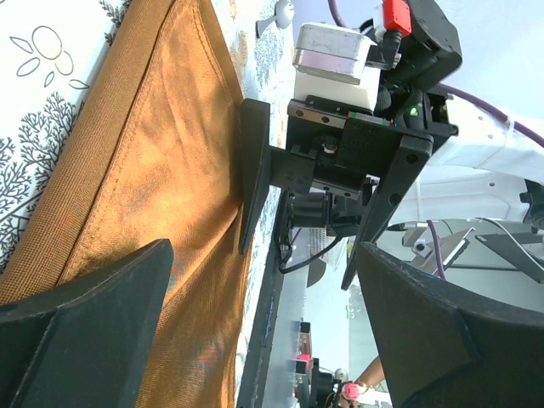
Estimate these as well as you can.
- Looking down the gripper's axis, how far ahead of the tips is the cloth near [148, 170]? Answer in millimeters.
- 32 millimetres
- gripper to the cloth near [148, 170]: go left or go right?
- left
